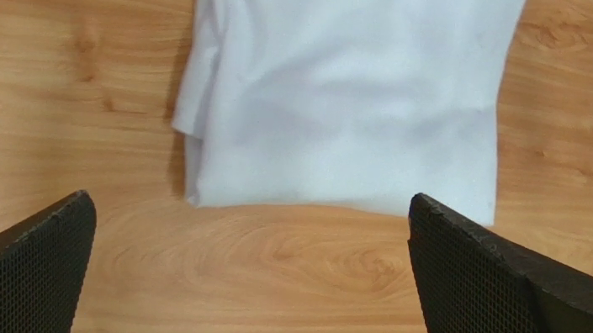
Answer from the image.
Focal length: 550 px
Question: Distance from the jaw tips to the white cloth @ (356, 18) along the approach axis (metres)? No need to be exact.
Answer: approx. 0.20 m

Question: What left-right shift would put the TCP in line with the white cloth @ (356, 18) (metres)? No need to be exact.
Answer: 0.06 m to the right

